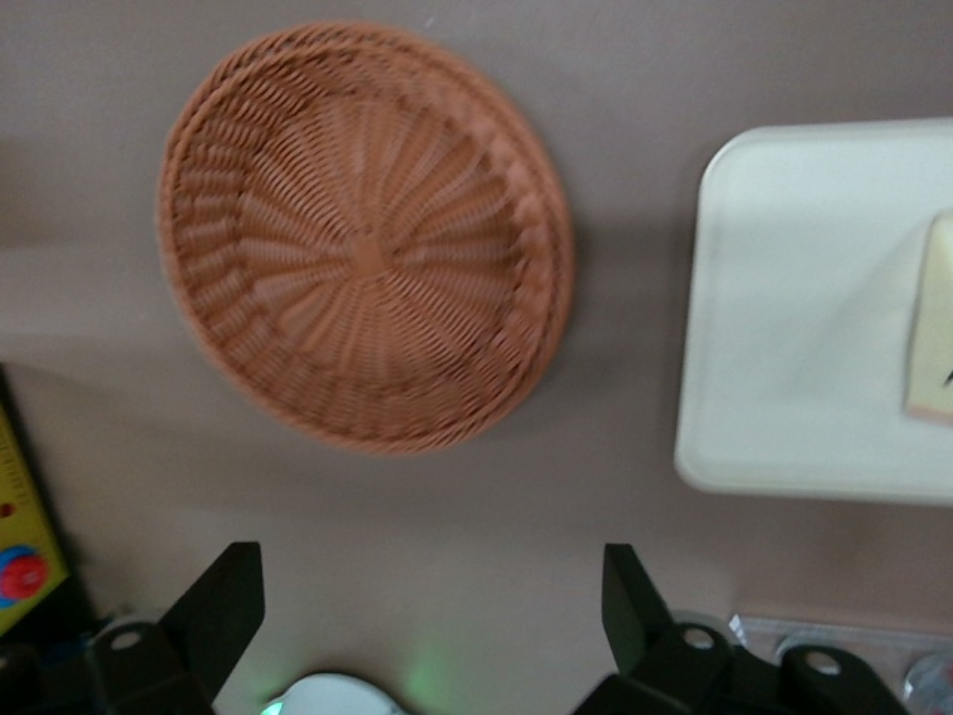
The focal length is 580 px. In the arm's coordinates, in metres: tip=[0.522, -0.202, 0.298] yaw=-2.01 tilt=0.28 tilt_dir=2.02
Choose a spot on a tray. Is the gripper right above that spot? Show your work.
Tray: at (775, 343)
Where the gripper would land: (528, 301)
Error right in the image ≈ 0.176 m
Error up in the image ≈ -0.033 m
Image right, in the arm's axes = (cos(yaw), sin(yaw)) = (cos(-2.01), sin(-2.01)) = (-0.425, -0.905)
Image up, in the arm's axes = (-sin(yaw), cos(yaw)) = (0.905, -0.425)
Move = error right × image right + error up × image up = 0.176 × (-0.425, -0.905) + (-0.033) × (0.905, -0.425) = (-0.105, -0.145) m
Target = tip + move = (0.522, -0.202) + (-0.105, -0.145) = (0.417, -0.347) m
Distance to move = √((-0.105)² + (-0.145)²) = 0.179 m
Lined up (within 0.02 m)? 0.179 ≥ 0.02, so no
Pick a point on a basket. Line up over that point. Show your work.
Basket: at (365, 253)
Where the gripper would land: (528, 301)
Error right in the image ≈ -0.124 m
Error up in the image ≈ 0.026 m
Image right, in the arm's axes = (cos(yaw), sin(yaw)) = (cos(-2.01), sin(-2.01)) = (-0.425, -0.905)
Image up, in the arm's axes = (-sin(yaw), cos(yaw)) = (0.905, -0.425)
Move = error right × image right + error up × image up = -0.124 × (-0.425, -0.905) + 0.026 × (0.905, -0.425) = (0.076, 0.101) m
Target = tip + move = (0.522, -0.202) + (0.076, 0.101) = (0.598, -0.101) m
Distance to move = √(0.076² + 0.101²) = 0.126 m
Lined up to begin with (within 0.02 m)? 0.126 ≥ 0.02, so no
